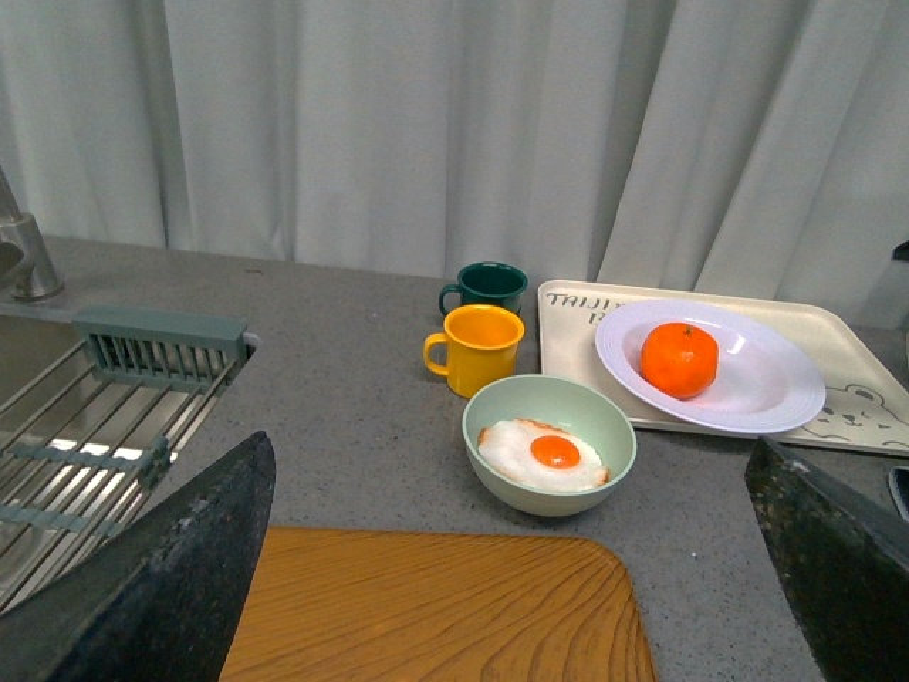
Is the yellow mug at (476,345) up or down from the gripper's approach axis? down
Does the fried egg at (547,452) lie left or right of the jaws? right
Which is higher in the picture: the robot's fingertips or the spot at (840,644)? the robot's fingertips
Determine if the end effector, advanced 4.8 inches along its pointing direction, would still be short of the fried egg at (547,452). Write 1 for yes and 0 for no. 1
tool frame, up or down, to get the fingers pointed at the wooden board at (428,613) down
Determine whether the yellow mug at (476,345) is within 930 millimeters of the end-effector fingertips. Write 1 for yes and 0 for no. 1
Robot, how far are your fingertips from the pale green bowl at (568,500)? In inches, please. ~12.2 inches
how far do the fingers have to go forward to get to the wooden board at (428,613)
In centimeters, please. ~14.1 centimeters
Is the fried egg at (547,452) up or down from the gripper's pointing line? down
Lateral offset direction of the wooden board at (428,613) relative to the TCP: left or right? left
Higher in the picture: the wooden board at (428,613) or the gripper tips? the gripper tips
